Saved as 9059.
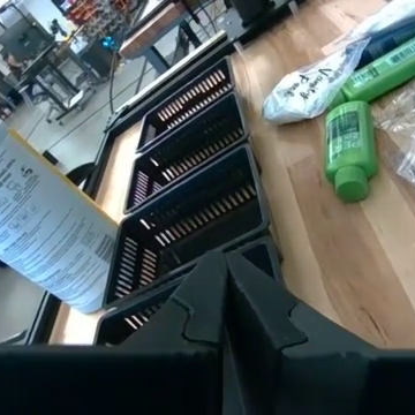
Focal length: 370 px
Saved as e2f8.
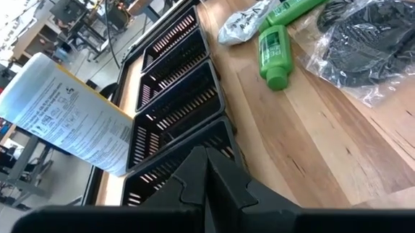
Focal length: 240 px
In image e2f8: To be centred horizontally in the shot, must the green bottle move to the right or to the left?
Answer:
left
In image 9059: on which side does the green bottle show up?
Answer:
right
